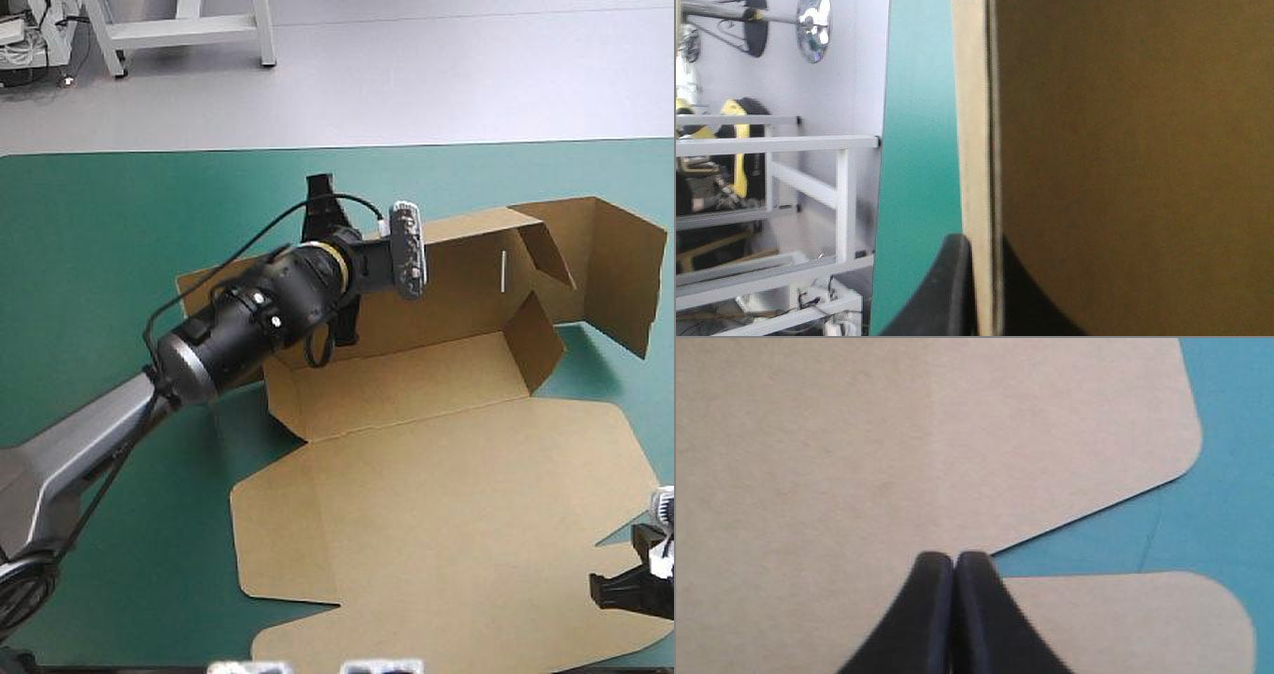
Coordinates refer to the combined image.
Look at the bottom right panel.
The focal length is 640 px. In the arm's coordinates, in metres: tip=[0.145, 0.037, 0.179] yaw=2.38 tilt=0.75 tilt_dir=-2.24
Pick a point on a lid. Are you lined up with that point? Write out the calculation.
Lid: at (791, 380)
Spot straight below the gripper: (971, 637)
Error right in the picture ≈ -0.069 m
Error up in the picture ≈ 0.091 m
Picture right, in the arm's axes = (cos(yaw), sin(yaw)) = (cos(2.38), sin(2.38)) = (-0.724, 0.690)
Picture up, in the arm's axes = (-sin(yaw), cos(yaw)) = (-0.690, -0.724)
Move = error right × picture right + error up × picture up = -0.069 × (-0.724, 0.690) + 0.091 × (-0.690, -0.724) = (-0.013, -0.113) m
Target = tip + move = (0.145, 0.037) + (-0.013, -0.113) = (0.132, -0.076) m
Length of the move = √((-0.013)² + (-0.113)²) = 0.114 m
Lined up (within 0.02 m)? 0.114 ≥ 0.02, so no
